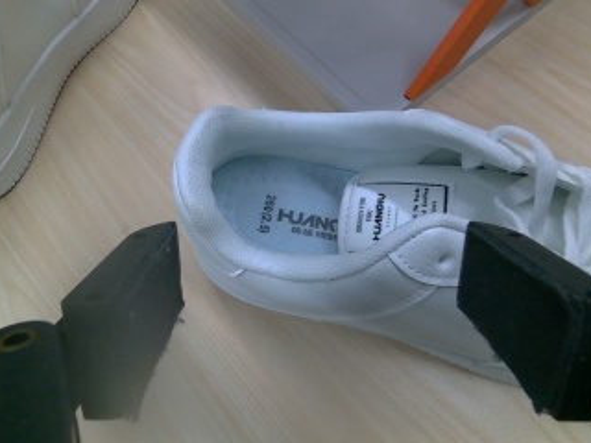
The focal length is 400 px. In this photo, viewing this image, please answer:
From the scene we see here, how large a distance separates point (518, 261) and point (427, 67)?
19.0 centimetres

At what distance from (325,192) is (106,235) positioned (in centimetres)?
14.7

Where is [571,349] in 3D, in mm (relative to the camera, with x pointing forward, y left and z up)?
(68, -46, -22)

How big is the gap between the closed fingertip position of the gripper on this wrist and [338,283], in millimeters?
39

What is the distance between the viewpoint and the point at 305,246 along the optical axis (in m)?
0.198

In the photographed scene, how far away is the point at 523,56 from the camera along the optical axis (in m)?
0.270

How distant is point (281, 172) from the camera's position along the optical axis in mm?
208

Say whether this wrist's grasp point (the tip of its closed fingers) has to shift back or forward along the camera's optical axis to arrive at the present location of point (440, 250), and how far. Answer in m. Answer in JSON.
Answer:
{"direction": "forward", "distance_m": 0.020}

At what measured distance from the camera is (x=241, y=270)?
15.7 cm

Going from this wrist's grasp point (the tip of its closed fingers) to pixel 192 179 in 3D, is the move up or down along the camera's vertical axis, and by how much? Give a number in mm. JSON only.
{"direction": "up", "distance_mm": 22}

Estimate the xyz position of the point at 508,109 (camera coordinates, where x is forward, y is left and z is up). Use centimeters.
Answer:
(25.9, -13.6, 7.1)

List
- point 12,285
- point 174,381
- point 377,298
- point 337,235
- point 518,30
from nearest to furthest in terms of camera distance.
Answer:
point 377,298 → point 337,235 → point 174,381 → point 12,285 → point 518,30

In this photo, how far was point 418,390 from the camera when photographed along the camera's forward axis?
212 mm

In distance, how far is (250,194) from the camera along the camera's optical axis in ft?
0.669

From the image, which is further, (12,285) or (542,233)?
(12,285)

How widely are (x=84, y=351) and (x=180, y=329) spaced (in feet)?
0.568

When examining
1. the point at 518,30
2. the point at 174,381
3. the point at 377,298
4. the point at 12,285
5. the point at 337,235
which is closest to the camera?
the point at 377,298

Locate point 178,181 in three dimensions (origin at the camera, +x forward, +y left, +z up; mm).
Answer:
(148, 43, 15)

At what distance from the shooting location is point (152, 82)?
0.290m

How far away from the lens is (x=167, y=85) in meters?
0.287

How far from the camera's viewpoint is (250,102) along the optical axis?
0.277 m

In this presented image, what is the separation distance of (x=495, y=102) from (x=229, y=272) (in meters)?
0.209

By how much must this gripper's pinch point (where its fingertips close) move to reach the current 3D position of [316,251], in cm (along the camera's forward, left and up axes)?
(8.5, -0.5, -0.9)

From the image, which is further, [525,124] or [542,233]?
[525,124]

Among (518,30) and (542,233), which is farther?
(518,30)

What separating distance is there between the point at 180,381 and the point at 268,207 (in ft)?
0.363

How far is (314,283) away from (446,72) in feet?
0.578
